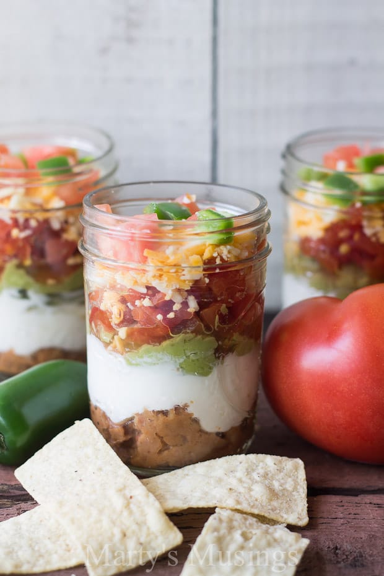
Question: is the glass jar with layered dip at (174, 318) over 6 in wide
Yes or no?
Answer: No

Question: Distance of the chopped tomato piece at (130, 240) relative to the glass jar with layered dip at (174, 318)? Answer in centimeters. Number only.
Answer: 3.1

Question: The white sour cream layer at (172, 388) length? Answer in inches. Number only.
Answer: 2.4

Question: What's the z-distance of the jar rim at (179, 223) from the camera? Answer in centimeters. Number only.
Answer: 37.6

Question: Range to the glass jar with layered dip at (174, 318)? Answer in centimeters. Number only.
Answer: 38.3

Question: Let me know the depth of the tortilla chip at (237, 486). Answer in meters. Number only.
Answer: 0.383

